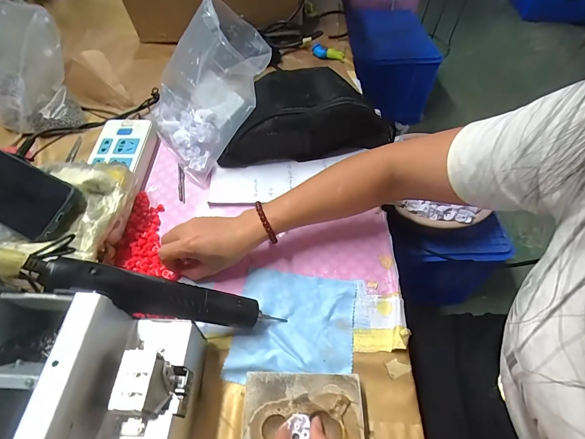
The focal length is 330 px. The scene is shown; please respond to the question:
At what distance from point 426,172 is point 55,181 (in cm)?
44.0

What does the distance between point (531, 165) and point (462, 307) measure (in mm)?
1217

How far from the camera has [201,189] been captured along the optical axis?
526 mm

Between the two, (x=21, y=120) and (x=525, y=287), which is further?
(x=21, y=120)

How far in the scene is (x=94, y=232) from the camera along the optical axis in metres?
0.393

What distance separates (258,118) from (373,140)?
0.201 meters

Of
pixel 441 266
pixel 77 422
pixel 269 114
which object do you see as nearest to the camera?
pixel 77 422

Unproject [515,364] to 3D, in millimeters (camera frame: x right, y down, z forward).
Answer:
(171, 112, 253)

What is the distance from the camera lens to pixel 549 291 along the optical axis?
9.38 inches

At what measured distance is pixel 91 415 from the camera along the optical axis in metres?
0.263

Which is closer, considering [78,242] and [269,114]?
[78,242]

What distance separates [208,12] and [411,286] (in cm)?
89.2

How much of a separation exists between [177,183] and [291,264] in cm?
23.9

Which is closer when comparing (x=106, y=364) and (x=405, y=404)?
(x=106, y=364)

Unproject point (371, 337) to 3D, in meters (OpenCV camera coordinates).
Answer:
(0.093, 0.139, 0.385)

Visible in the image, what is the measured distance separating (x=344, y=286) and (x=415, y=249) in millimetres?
559

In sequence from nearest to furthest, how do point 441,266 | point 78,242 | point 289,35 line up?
point 78,242, point 289,35, point 441,266

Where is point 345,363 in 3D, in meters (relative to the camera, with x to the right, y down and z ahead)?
(0.059, 0.159, 0.364)

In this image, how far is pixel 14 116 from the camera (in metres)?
0.612

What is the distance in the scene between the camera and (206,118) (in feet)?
1.846

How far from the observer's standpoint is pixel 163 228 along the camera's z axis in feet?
1.558

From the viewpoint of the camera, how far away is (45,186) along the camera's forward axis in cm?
40.4

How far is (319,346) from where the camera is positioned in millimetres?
375
